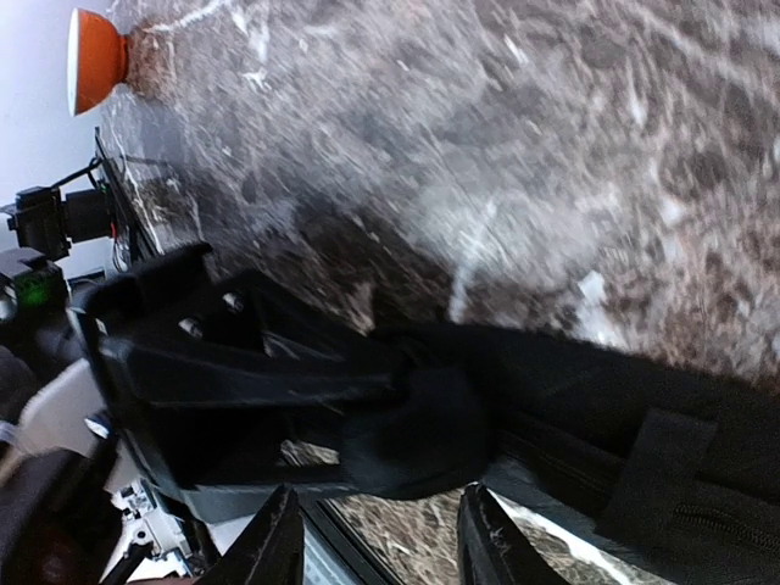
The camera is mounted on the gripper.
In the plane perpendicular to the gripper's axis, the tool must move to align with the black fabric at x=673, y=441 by six centimetres right and three centimetres up.
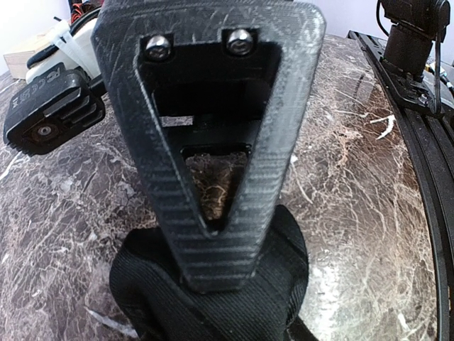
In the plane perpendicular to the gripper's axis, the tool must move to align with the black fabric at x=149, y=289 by two centimetres left and three centimetres up.
